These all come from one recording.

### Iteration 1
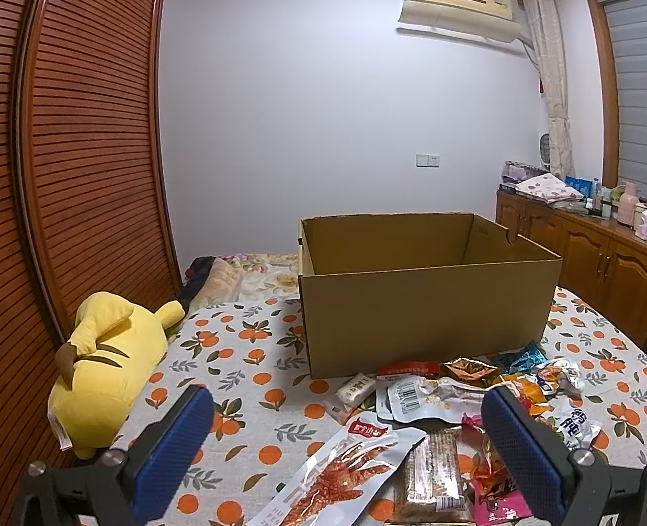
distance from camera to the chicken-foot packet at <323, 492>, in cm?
Around 18.8 centimeters.
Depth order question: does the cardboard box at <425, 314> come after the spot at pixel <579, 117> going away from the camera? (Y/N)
N.

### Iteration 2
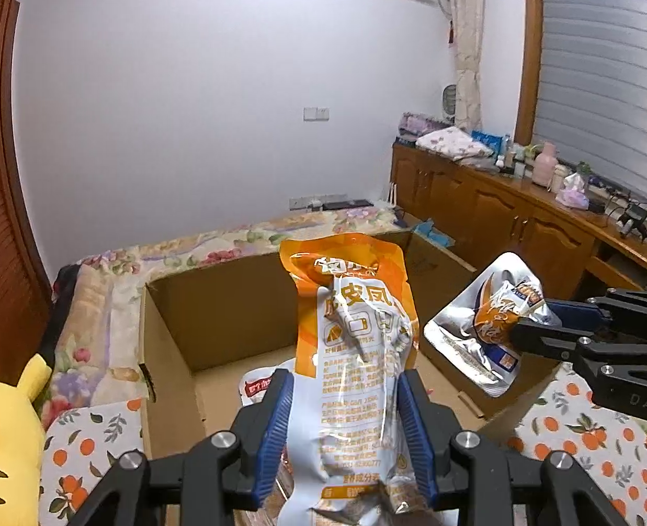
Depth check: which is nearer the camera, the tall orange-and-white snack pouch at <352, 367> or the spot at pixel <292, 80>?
The tall orange-and-white snack pouch at <352, 367>.
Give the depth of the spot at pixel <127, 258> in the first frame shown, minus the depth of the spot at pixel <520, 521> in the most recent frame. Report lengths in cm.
76.7 centimeters.
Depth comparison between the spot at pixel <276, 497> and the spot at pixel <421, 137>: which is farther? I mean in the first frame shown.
The spot at pixel <421, 137>.
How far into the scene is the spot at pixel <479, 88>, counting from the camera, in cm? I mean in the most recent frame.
Around 173.2 centimeters.
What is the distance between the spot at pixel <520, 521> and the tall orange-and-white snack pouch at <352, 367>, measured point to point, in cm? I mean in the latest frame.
Around 24.2 centimeters.
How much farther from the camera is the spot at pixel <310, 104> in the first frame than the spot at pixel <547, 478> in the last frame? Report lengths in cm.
191.2 centimeters.
